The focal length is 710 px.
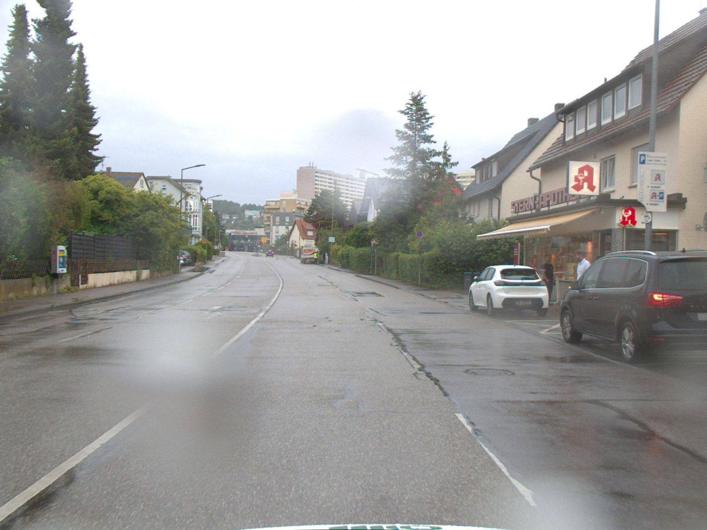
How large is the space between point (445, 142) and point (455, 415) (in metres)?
54.6

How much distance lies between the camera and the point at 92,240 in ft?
117

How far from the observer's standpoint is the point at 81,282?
31127 mm

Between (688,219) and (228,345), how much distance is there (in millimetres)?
16302

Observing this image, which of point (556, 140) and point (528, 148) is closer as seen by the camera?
point (556, 140)

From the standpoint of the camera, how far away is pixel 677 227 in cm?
2281

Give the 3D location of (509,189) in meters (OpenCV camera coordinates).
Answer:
(9.44, -4.35, 43.19)

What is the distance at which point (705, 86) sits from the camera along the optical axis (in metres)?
22.8

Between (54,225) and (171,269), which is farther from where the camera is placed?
(171,269)

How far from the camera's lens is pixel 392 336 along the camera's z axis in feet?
49.3

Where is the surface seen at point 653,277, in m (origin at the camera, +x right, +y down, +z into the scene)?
(4.57, 0.18, 10.91)

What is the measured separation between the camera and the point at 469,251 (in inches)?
1503

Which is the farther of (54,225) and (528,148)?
(528,148)

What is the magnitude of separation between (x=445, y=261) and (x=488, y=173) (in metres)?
12.7

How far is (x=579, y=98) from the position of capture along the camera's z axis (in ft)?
101

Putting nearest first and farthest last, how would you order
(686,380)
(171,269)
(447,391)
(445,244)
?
(447,391) → (686,380) → (445,244) → (171,269)

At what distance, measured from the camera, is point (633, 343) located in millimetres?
11524

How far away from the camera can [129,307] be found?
22912 millimetres

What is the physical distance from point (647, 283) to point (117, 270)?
31.3 meters

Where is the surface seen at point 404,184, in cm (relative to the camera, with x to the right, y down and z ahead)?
(428, -638, 5959)

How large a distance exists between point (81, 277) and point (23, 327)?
15723 millimetres

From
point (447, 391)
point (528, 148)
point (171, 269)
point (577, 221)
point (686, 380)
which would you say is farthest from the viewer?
point (171, 269)

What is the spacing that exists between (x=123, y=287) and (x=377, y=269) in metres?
30.6
